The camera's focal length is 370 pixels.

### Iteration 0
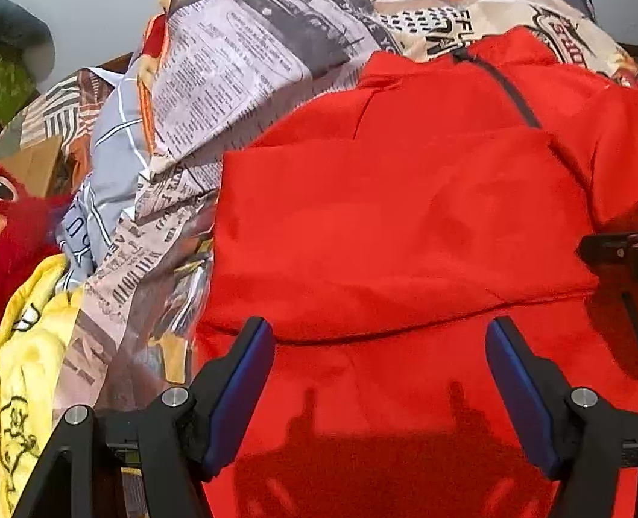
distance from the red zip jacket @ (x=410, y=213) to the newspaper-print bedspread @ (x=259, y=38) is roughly 10.7 inches

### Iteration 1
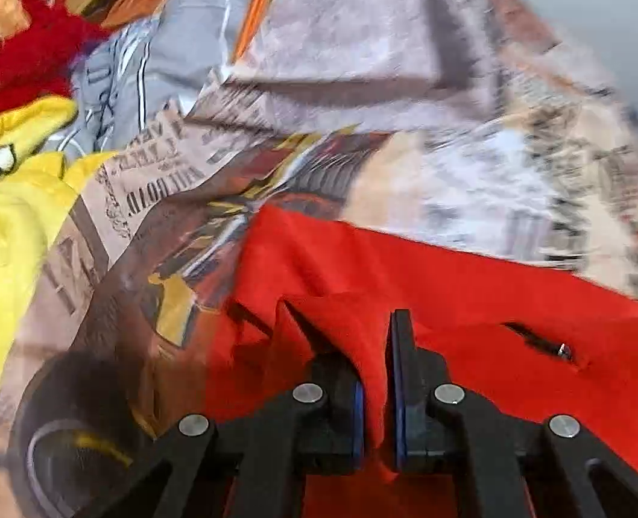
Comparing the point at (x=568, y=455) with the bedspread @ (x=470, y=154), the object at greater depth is the bedspread @ (x=470, y=154).
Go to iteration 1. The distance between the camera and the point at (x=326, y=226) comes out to 9.9 inches.
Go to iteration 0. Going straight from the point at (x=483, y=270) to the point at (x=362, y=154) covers 5.7 inches.
